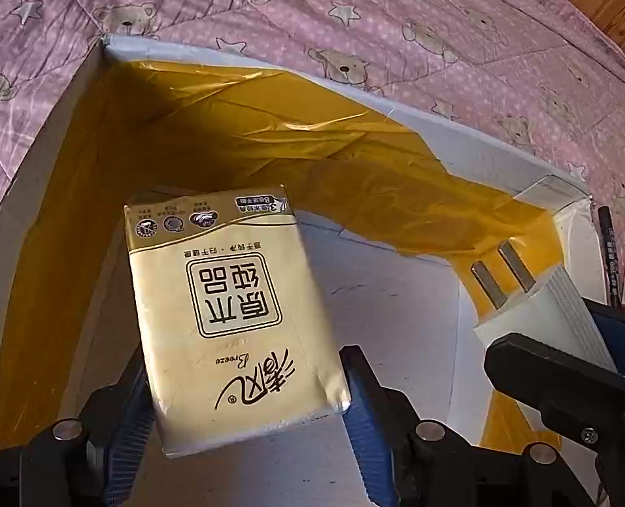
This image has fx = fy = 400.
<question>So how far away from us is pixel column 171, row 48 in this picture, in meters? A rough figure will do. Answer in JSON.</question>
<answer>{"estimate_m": 0.12}</answer>
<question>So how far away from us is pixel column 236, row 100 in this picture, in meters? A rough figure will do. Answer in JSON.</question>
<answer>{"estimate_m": 0.14}</answer>
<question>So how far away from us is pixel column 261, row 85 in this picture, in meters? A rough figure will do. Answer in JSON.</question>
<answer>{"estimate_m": 0.13}</answer>
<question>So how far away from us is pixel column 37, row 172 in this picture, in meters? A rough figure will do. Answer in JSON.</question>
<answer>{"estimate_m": 0.10}</answer>
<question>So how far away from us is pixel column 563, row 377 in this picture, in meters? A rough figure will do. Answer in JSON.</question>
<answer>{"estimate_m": 0.08}</answer>
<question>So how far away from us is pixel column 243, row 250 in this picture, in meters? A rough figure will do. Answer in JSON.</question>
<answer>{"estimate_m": 0.11}</answer>
